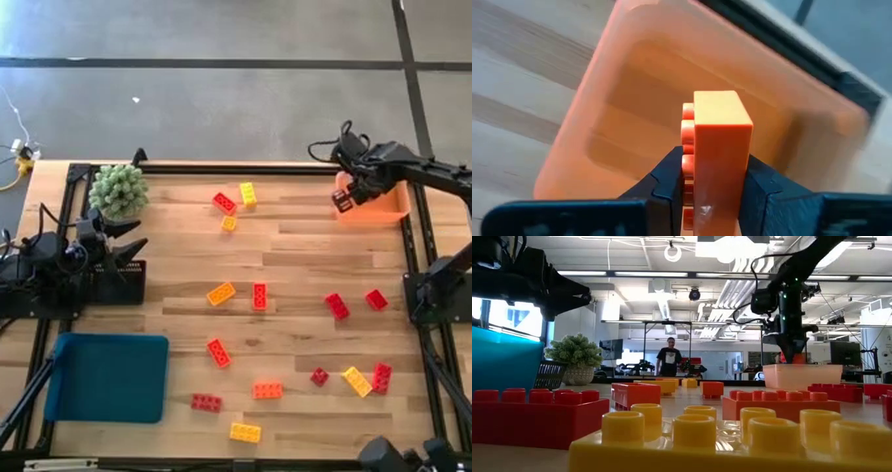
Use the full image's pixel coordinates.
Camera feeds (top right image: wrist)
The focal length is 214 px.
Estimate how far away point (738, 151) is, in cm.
7.3
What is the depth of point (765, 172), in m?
0.075
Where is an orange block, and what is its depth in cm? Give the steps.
Pixel: (718, 151)
Opposite edges: (682, 162), (747, 162)
Size in the image = 747 − 682 = 65 px
Real size ≈ 2.4 cm
Distance from the camera = focal length × real size / size in the image = 214 × 2.4 / 65 = 7.9 cm
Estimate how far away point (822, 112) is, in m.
0.173
